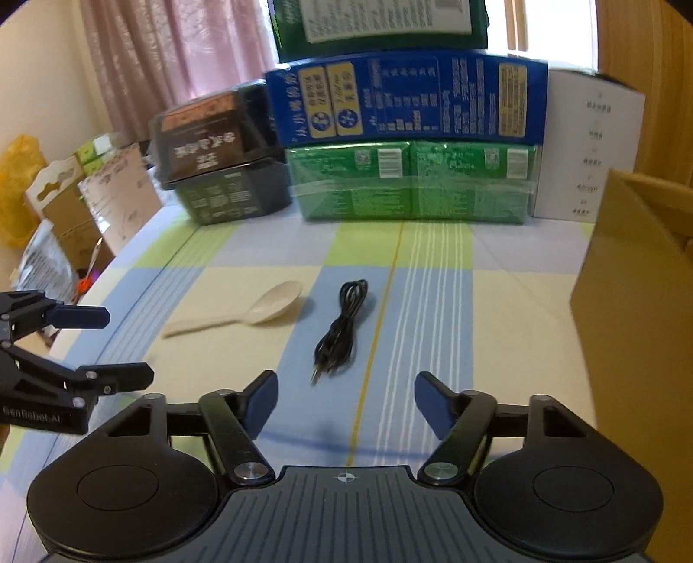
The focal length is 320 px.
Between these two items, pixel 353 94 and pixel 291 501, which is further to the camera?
pixel 353 94

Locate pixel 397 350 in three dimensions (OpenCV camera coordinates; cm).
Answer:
(3.9, 3.5, 22.1)

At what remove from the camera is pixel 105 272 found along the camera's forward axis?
39.5 centimetres

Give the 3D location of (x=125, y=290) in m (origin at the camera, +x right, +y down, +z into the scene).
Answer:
(-0.280, -0.012, 0.350)

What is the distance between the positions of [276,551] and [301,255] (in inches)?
12.03

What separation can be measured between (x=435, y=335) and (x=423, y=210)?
0.538 feet

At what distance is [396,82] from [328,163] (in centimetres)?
11.1

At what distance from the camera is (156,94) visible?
108.1 centimetres

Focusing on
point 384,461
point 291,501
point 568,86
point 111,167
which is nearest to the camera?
point 291,501

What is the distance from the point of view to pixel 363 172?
0.316 meters

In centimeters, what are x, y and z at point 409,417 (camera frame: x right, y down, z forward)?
(4.2, 7.2, 18.4)

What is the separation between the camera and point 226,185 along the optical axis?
14.47 inches

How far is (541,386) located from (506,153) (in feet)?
0.724

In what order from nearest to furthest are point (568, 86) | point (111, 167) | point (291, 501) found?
point (291, 501) → point (568, 86) → point (111, 167)

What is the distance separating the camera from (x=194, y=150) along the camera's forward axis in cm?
32.9

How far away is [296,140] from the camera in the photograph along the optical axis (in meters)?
0.310

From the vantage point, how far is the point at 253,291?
300 millimetres

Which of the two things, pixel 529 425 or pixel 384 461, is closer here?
pixel 529 425

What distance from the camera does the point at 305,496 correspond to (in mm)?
50

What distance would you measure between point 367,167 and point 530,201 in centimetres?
18.9

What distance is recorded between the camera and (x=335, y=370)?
0.221m

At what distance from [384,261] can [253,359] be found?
14.8 cm

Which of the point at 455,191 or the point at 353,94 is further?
the point at 455,191
